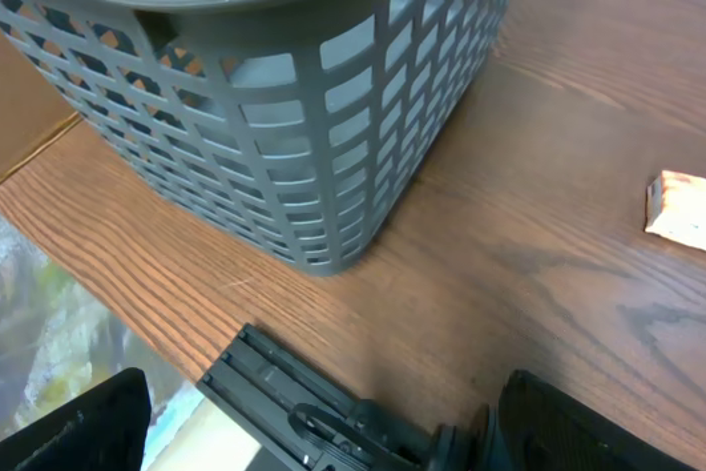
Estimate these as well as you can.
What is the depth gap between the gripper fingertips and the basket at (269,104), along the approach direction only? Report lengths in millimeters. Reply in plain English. In the pointing direction, the distance still to close between the jaws and the basket at (269,104) is 112 millimeters.
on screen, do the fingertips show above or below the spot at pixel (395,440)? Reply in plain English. The fingertips appear above the spot at pixel (395,440) in the photo.
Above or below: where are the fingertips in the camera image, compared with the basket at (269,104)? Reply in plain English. The fingertips appear below the basket at (269,104) in the camera image.
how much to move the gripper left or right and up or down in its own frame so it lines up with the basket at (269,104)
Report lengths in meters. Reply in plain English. Aligning the claw with the basket at (269,104) in the gripper's frame takes 0.020 meters to the left and 0.044 meters up.
